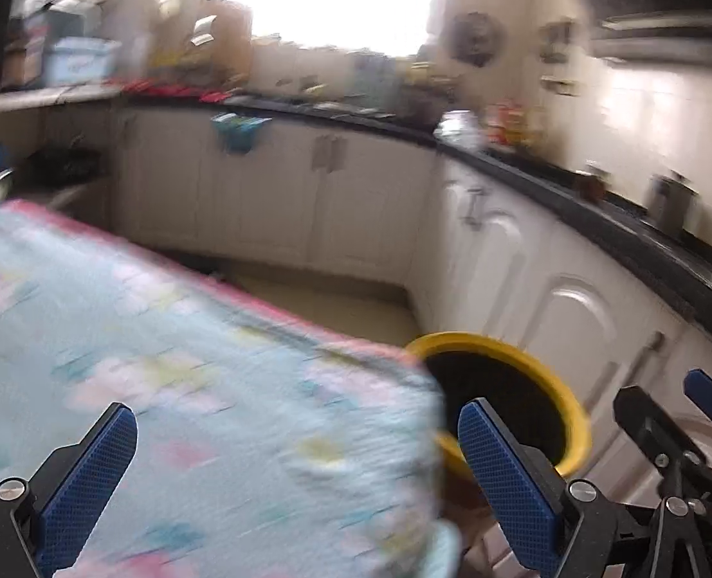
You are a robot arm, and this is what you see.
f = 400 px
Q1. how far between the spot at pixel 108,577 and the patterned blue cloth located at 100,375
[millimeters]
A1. 173 millimeters

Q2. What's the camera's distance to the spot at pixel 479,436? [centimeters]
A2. 10.1 centimeters

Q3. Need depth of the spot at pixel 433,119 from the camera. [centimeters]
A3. 180.4 centimeters

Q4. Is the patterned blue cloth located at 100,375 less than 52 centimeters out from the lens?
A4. Yes

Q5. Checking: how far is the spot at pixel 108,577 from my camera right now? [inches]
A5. 5.4 inches

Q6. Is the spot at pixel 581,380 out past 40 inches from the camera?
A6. No

